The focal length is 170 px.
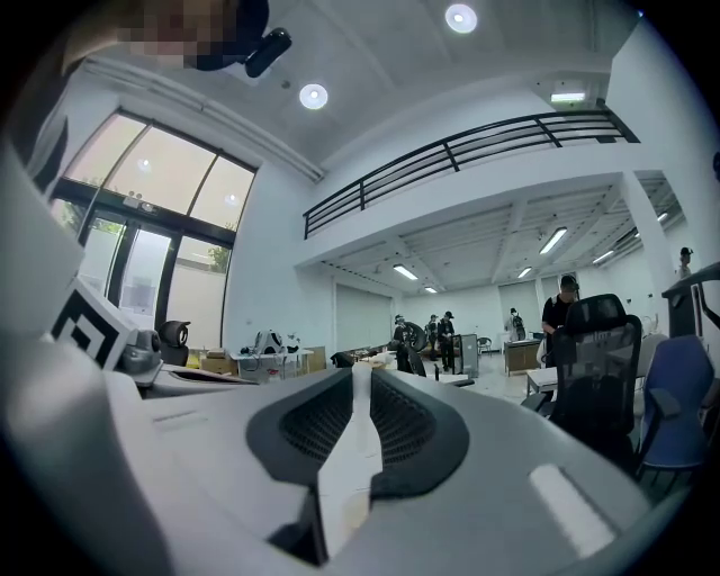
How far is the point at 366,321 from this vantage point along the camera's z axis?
188.66 inches

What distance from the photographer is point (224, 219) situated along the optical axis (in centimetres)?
242.4

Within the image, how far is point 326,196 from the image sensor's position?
326.2 centimetres

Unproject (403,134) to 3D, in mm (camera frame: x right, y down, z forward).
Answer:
(714, -2665, 2354)

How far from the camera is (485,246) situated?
2.858 m

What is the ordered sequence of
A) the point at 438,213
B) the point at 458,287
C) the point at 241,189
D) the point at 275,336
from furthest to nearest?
the point at 458,287 → the point at 241,189 → the point at 275,336 → the point at 438,213

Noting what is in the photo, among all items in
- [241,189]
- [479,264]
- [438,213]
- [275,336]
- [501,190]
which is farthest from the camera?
[479,264]

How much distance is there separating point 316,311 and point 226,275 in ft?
5.928

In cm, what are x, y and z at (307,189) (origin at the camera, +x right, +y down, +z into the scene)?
(-130.9, -229.5, 362.1)

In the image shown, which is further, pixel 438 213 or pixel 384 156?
pixel 384 156

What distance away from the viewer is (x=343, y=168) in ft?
10.331

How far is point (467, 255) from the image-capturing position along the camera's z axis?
10.826ft

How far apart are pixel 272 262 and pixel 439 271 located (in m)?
3.878

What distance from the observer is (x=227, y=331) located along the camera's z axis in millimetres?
2057

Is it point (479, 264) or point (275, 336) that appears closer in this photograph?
point (275, 336)

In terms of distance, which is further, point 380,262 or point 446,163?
point 380,262

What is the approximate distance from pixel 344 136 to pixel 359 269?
3.015 meters

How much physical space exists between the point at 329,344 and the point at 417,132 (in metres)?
4.378

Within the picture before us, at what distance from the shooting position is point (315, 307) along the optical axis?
340.5 cm

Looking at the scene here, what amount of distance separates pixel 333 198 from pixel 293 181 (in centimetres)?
128.4

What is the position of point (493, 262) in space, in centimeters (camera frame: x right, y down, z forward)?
(318.8, -56.5, 352.6)

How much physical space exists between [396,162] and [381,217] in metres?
1.060

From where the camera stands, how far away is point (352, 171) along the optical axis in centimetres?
293.9
